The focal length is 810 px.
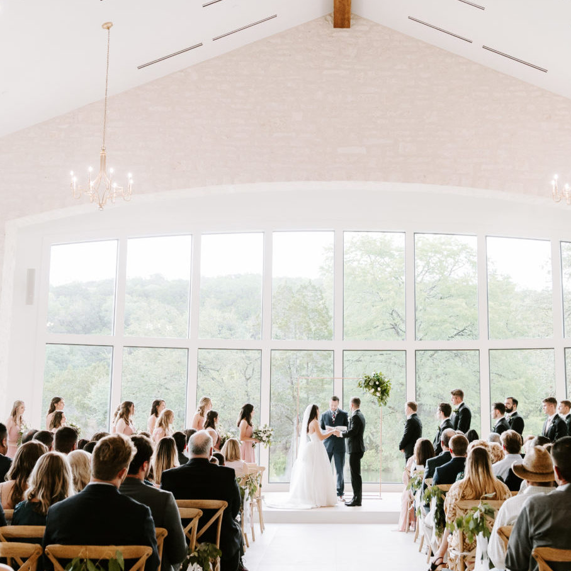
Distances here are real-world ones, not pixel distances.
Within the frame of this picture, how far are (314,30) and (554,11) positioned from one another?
3634 millimetres

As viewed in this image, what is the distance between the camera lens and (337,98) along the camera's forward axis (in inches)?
432

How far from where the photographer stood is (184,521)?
5107 millimetres

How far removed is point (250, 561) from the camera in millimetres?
7368

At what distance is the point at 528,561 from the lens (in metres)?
3.64

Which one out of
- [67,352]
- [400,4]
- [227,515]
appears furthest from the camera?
[67,352]

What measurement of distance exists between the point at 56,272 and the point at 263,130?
3.94 meters

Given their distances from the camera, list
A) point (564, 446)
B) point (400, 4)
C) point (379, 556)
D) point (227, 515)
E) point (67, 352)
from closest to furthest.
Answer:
point (564, 446) → point (227, 515) → point (379, 556) → point (400, 4) → point (67, 352)

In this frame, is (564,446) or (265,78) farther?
(265,78)

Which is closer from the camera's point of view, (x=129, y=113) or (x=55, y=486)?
(x=55, y=486)

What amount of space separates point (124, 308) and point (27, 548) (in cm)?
920

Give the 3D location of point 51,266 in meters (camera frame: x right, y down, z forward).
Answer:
(-3.51, -0.29, 12.35)

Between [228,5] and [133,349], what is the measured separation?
5.31m

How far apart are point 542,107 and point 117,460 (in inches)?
348

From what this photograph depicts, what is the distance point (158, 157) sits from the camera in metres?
10.9

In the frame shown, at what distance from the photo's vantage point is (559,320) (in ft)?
39.2

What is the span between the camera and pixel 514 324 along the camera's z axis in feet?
39.9

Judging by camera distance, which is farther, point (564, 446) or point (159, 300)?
point (159, 300)

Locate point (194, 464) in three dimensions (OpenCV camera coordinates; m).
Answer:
(-0.58, 1.14, 5.30)

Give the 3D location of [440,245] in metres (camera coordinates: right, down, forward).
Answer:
(2.40, -0.61, 12.38)

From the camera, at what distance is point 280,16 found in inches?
422

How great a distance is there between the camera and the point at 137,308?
12.5m

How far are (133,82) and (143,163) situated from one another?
113 centimetres
